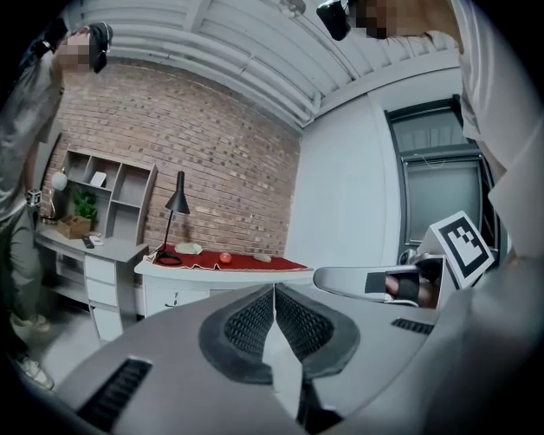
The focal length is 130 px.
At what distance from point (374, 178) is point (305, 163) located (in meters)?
0.895

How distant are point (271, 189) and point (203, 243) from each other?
898 millimetres

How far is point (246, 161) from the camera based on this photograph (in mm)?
1280

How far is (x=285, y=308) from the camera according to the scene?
0.287 feet

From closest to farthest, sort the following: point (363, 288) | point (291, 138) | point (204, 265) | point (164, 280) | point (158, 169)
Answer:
point (363, 288), point (164, 280), point (204, 265), point (158, 169), point (291, 138)

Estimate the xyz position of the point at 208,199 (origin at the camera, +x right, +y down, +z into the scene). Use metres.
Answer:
(-0.560, -0.157, 1.085)

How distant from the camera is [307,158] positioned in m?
1.574

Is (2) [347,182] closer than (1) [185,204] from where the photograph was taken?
No

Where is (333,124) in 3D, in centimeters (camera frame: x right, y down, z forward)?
(76.2, -115.2, 133.3)

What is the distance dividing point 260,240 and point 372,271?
1313 millimetres

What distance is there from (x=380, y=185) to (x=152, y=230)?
1838 mm

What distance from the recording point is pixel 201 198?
3.449ft

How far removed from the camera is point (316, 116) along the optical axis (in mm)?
1418

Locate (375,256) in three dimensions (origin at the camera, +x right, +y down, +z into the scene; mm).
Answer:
(751, 286, 787)

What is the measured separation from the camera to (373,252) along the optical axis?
0.804 meters

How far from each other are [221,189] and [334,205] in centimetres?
106.3

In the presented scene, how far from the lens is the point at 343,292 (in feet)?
0.364

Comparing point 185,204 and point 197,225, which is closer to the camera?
point 185,204

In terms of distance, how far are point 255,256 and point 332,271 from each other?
1079 mm

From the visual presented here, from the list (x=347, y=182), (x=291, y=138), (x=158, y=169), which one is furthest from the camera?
(x=291, y=138)

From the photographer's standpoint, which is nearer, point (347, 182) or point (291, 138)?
point (347, 182)

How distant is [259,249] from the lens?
1378mm

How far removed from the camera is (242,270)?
734 millimetres
